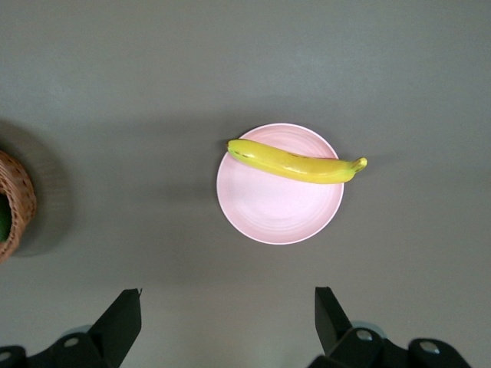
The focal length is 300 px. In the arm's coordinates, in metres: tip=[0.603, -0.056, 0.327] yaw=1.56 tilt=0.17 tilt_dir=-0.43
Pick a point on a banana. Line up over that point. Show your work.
Banana: at (295, 163)
Spot straight below the gripper: (252, 169)
Error right in the picture ≈ 0.066 m
Error up in the picture ≈ 0.017 m
Picture right, in the arm's axes = (cos(yaw), sin(yaw)) = (cos(1.56), sin(1.56)) = (0.011, 1.000)
Picture up, in the arm's axes = (-sin(yaw), cos(yaw)) = (-1.000, 0.011)
Move = error right × picture right + error up × picture up = 0.066 × (0.011, 1.000) + 0.017 × (-1.000, 0.011) = (-0.016, 0.066) m
Target = tip + move = (0.603, -0.056) + (-0.016, 0.066) = (0.587, 0.010) m
Length of the move = √((-0.016)² + 0.066²) = 0.068 m
Lined up already (within 0.02 m)? 0.068 ≥ 0.02, so no
